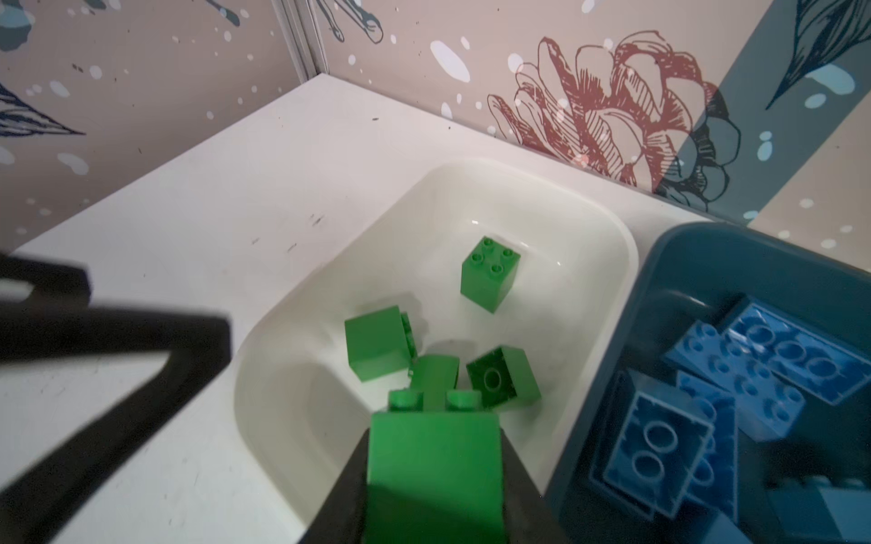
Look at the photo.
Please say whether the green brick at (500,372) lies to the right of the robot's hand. yes
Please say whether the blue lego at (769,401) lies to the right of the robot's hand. yes
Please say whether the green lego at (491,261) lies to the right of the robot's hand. yes
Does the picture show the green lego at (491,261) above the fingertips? yes
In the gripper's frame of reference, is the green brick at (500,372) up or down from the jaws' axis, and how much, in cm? 5.6 cm down
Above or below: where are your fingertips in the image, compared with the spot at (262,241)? below
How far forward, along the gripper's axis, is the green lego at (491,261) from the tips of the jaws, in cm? approximately 13.8 cm
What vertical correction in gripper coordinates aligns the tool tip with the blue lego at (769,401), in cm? 6.1 cm down
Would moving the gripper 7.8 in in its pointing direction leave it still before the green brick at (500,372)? no
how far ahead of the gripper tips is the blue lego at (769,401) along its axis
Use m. approximately 0.065 m
